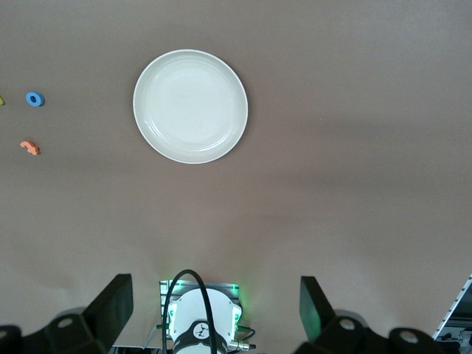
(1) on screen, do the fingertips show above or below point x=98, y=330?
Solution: Above.
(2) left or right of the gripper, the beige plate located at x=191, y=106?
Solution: Left.
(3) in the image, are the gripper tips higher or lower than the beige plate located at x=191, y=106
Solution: Lower.
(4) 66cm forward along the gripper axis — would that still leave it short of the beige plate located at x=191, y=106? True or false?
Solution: False.
